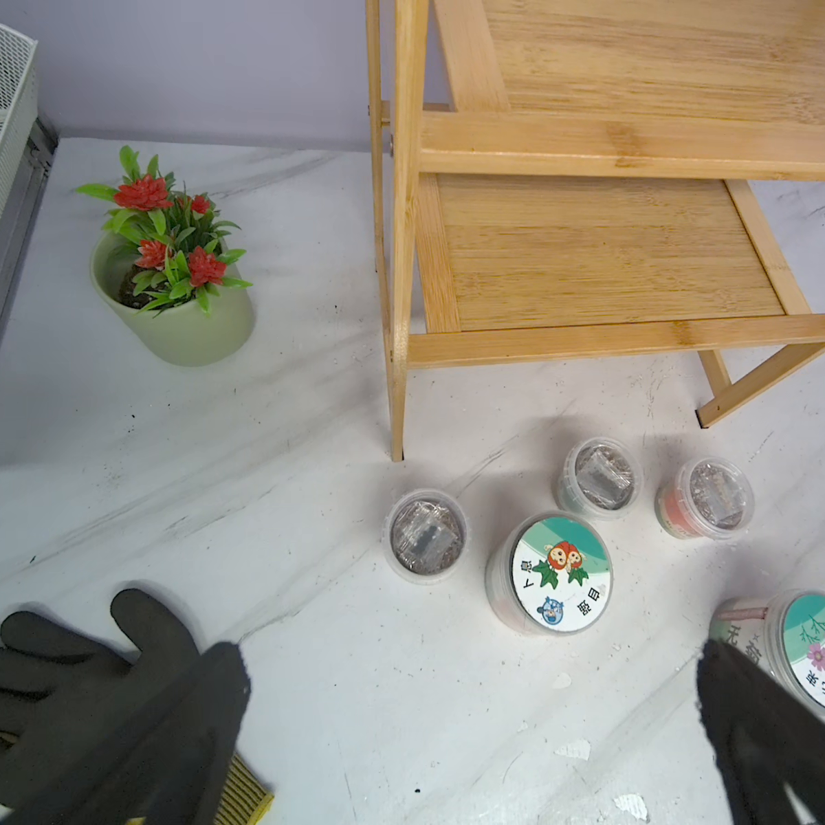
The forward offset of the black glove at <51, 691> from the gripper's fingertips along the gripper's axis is 5.5 in.
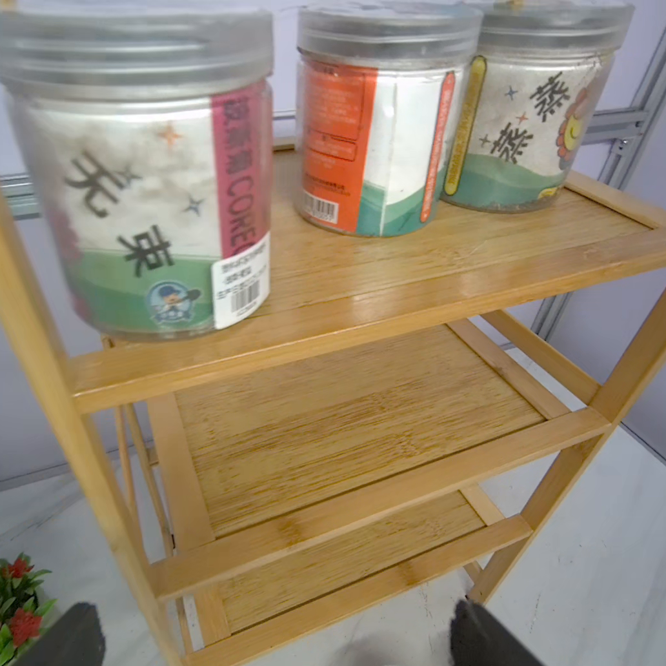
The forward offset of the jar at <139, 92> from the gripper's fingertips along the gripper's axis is 2.5 in.
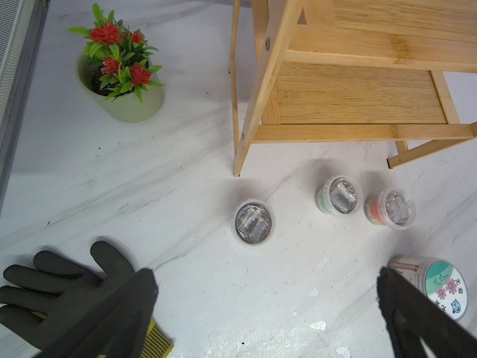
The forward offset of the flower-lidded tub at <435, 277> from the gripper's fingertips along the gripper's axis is 6.9 in.
